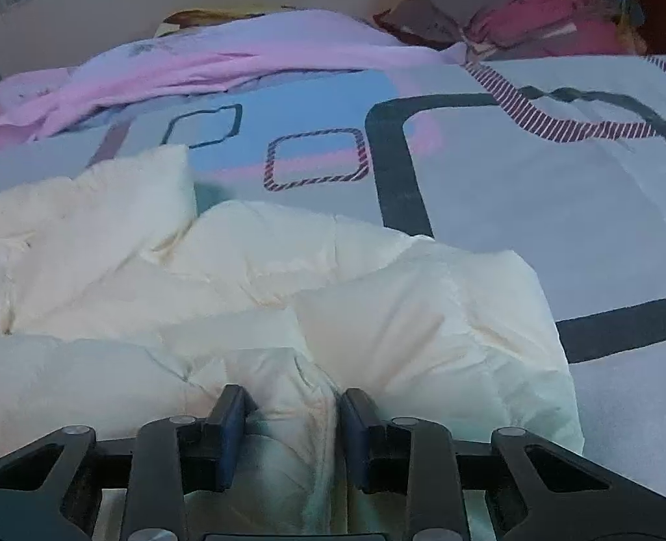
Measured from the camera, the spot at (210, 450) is 9 centimetres away.
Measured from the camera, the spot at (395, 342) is 14 centimetres away.
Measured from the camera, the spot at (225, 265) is 21 centimetres away.
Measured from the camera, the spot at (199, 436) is 10 centimetres away.
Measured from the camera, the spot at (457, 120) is 33 centimetres away.
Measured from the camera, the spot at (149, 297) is 19 centimetres away.
